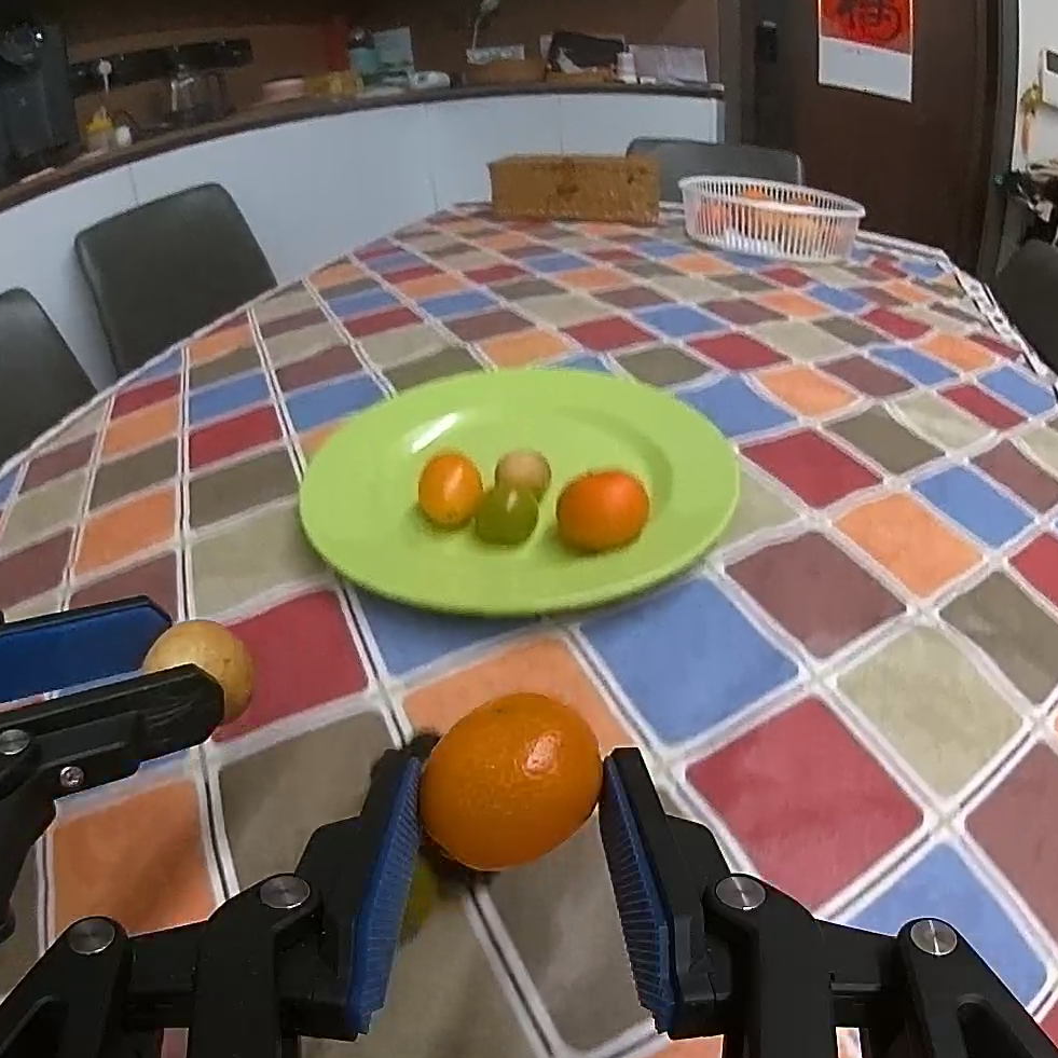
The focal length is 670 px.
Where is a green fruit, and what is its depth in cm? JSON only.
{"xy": [509, 509], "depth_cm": 29.4}
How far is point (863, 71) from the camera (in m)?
1.480
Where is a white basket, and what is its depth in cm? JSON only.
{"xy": [730, 211], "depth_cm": 72.1}
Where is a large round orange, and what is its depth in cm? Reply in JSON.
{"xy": [514, 777], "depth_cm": 11.0}
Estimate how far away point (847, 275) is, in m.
0.677
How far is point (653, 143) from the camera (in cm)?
109.9
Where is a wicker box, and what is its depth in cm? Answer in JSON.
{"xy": [533, 188], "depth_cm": 87.5}
